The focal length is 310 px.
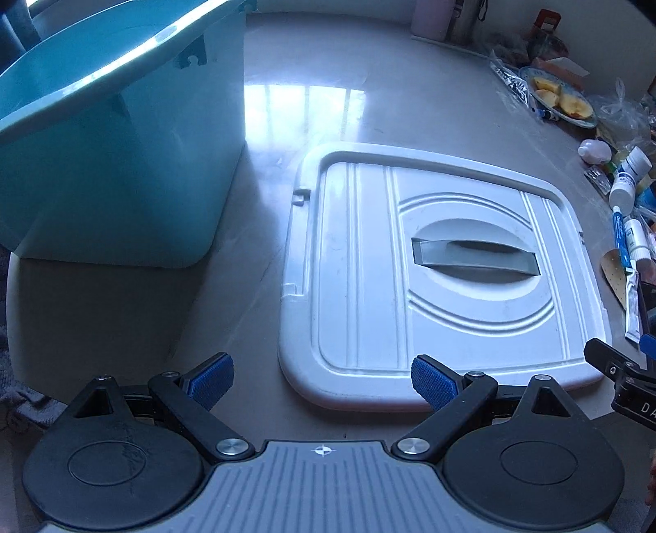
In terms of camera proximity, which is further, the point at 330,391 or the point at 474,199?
the point at 474,199

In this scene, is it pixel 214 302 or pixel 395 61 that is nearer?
pixel 214 302

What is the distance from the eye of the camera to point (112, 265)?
19.9cm

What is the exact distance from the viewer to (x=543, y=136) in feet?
1.19

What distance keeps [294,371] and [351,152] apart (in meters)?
0.19

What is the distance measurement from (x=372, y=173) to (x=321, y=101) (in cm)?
13.8

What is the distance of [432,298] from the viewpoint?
0.676 feet

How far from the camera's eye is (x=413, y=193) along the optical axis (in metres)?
0.24

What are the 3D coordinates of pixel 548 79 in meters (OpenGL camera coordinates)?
(0.474, 0.441, -0.421)

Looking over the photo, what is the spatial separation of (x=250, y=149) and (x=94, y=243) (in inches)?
6.43

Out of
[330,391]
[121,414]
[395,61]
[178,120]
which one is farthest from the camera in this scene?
[395,61]

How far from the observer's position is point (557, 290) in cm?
22.4

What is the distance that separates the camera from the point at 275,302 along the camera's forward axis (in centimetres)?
20.3

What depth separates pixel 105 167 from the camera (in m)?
0.11

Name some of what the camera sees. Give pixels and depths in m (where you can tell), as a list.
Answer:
- dark cloth (12, 386)
- teal plastic bin (115, 164): 0.108 m

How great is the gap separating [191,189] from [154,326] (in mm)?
96

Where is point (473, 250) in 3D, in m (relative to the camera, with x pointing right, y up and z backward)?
(0.117, 0.027, -0.228)

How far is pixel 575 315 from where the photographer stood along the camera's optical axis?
0.21 metres
